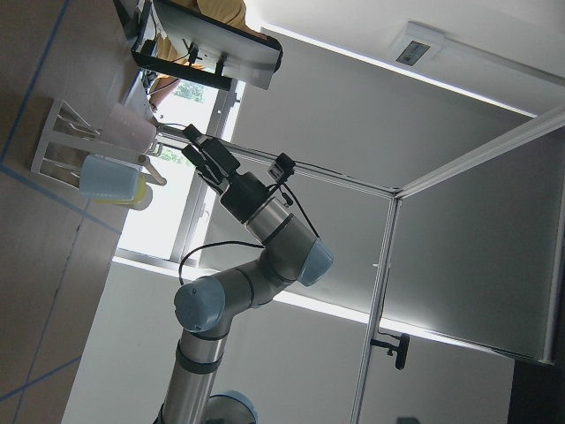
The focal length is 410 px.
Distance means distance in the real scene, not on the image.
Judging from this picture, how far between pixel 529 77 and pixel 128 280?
9.253 ft

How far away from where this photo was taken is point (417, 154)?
2889mm

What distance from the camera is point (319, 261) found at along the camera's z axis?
667 millimetres

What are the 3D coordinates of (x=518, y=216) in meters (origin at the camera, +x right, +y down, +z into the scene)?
(1.679, 0.018, 2.921)

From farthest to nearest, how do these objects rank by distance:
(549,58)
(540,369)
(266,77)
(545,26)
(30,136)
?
(540,369) > (549,58) > (545,26) > (266,77) > (30,136)

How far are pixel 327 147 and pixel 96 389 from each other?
2.075m

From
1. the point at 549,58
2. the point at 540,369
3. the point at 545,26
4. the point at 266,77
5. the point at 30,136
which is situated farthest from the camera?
the point at 540,369

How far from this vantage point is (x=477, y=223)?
2.868m

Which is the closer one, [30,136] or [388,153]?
[30,136]

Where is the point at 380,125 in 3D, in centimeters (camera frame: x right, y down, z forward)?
(67.8, -61.8, 287.0)

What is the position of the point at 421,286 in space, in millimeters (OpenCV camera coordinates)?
(934, 487, 2768)

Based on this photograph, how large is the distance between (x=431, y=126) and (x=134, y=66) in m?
2.366

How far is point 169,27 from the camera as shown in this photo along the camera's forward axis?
108.2 centimetres

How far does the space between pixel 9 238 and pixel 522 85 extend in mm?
3035

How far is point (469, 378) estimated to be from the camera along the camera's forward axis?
2.720 m

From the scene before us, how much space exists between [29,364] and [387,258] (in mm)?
1118

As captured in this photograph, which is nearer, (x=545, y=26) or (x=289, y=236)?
(x=289, y=236)

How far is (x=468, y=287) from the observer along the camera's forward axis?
2.813 meters

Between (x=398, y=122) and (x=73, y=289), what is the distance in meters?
2.430

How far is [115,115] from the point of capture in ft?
2.371

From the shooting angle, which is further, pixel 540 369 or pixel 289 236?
pixel 540 369

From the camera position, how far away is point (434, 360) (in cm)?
270.0

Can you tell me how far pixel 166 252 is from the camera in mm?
2764
